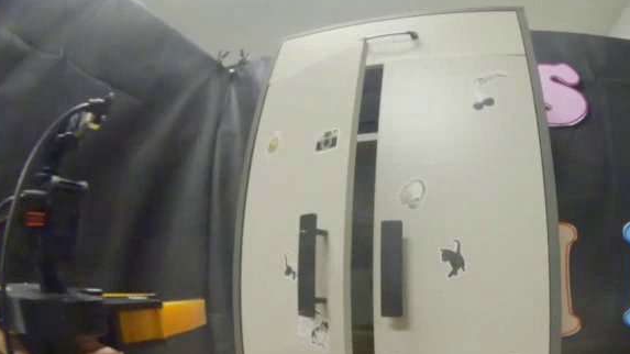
How far away from the viewer does the spot at pixel (x=218, y=73) sit?
Around 118.3 cm.
Work out how far the spot at pixel (x=199, y=228) is from the camera's viewpoint.
92.5 cm from the camera.
Based on this photo, what's the distance between the spot at pixel (x=421, y=344) and the spot at pixel (x=200, y=338)?
Just about 65.8 cm.
distance from the spot at pixel (x=214, y=240) to the spot at pixel (x=417, y=156)?
Approximately 60.3 cm.
How far is the spot at pixel (x=200, y=338) from me, looking through this camera?
Around 84.4 cm.
The spot at pixel (x=417, y=156) is less than 30 cm from camera, true? Yes or no?
no
Is the spot at pixel (x=503, y=349) farther from the camera than the spot at pixel (x=421, y=344), or is it the other way around?
The spot at pixel (x=421, y=344) lies farther out.
